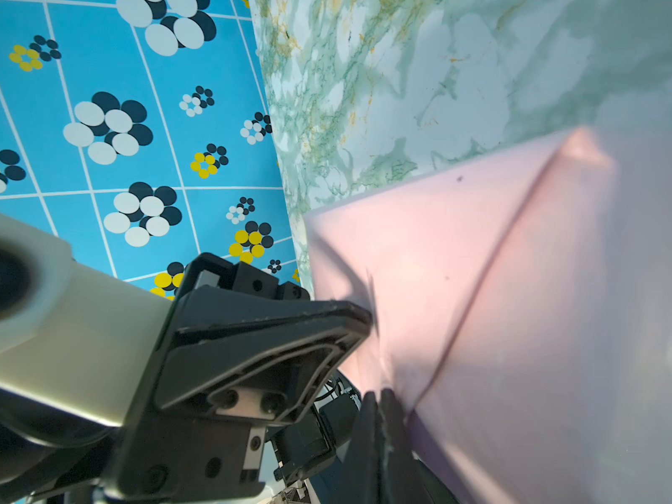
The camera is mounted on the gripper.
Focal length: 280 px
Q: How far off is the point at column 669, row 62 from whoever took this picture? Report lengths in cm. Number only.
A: 9.3
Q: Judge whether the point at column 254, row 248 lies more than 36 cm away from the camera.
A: yes
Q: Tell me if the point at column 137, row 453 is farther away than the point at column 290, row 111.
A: no
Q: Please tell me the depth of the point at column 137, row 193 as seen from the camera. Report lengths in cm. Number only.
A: 57.3
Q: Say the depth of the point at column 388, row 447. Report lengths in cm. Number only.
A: 6.9
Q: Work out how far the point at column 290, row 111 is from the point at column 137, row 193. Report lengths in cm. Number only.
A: 33.0
